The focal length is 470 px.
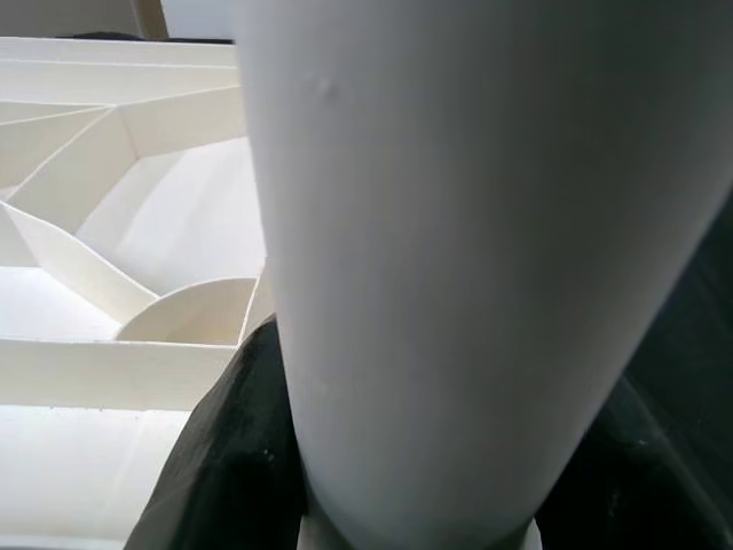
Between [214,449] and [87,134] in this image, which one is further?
[87,134]

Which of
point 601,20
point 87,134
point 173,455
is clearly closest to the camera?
point 601,20

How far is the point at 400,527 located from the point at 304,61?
0.054 m

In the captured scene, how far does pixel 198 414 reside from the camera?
0.065 m

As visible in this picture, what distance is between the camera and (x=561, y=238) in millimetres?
47

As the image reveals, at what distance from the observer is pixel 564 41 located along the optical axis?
0.125ft

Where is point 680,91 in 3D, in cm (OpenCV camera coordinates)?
(2.9, -1.6, 4.2)

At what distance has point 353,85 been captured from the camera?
4.4 centimetres

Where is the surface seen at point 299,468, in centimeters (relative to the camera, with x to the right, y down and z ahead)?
(-0.9, 2.6, 6.2)

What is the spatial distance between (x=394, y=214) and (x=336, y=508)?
0.129 ft

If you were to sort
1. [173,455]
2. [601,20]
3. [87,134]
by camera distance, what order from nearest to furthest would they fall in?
[601,20] → [173,455] → [87,134]

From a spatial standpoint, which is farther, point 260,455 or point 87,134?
point 87,134

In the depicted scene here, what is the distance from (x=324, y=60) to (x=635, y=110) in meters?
0.029

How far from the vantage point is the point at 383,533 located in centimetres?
5.8

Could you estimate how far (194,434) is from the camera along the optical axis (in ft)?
0.197

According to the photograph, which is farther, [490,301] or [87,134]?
[87,134]

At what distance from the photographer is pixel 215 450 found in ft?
0.183

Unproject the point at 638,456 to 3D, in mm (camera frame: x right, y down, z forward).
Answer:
(34, 23, 58)

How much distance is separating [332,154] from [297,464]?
0.040 metres

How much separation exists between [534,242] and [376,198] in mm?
17

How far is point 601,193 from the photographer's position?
0.150 feet

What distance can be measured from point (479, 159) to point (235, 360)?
0.155 ft

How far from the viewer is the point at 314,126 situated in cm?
4.8
